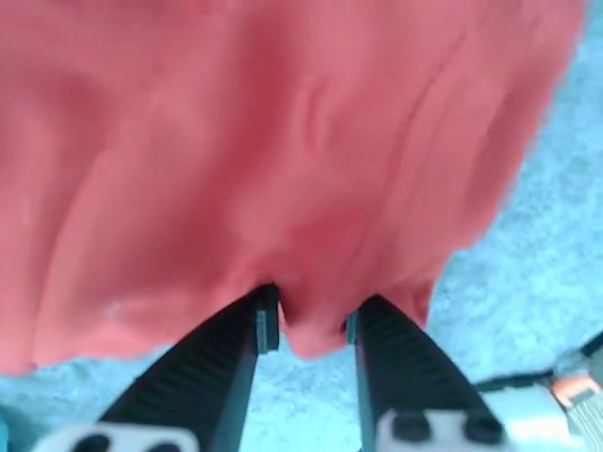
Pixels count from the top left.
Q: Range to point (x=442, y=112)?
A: 0.10 meters.
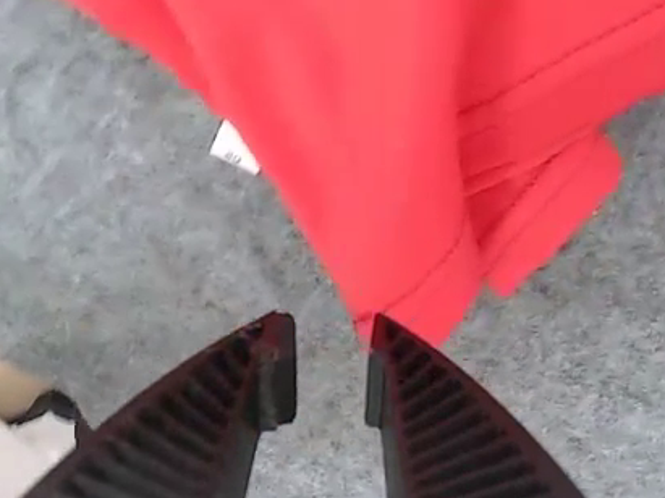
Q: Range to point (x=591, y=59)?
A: 0.16 meters.
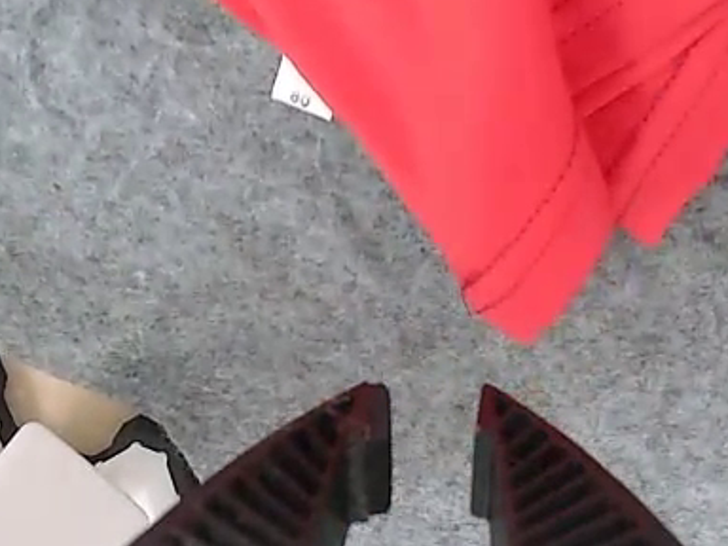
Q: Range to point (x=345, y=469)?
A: 0.12 meters.
